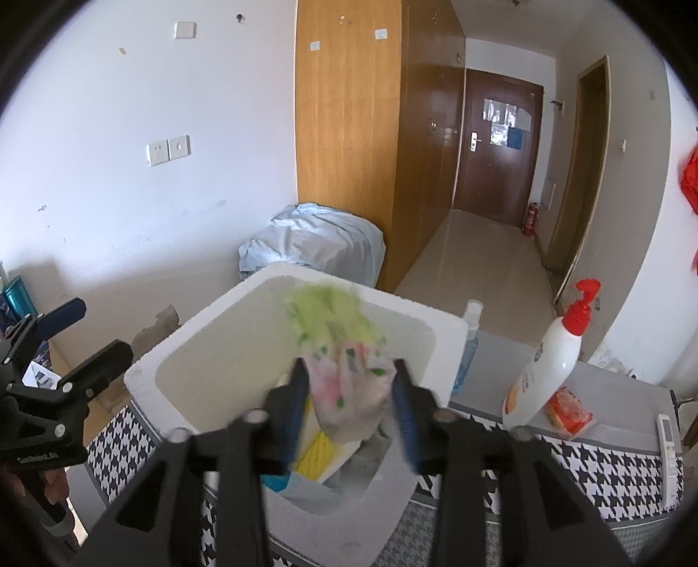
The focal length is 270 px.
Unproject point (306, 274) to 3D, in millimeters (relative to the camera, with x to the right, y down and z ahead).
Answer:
(-37, -19, 226)

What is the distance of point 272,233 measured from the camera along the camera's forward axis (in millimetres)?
1275

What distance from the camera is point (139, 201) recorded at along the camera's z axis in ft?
2.28

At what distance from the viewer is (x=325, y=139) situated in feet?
3.99

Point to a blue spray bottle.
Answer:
(470, 345)

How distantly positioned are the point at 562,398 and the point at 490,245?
261.6 cm

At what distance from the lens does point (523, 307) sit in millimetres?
1665

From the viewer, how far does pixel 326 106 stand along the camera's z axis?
1106mm

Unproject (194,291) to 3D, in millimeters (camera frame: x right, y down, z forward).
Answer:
(-699, -25, 1066)

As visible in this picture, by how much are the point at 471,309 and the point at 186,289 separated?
3.739ft

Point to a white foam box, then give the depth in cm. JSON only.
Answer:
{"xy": [144, 374], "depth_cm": 12.9}

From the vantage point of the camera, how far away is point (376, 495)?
0.292 ft

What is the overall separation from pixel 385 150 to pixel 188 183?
0.89 meters

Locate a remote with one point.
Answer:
(670, 449)

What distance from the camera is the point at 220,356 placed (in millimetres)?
187

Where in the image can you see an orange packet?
[567, 412]

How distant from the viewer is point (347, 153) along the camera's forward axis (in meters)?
1.21

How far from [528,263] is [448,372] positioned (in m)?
2.75

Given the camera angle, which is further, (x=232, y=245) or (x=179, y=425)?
(x=232, y=245)

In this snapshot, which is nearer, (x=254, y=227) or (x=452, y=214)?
(x=254, y=227)
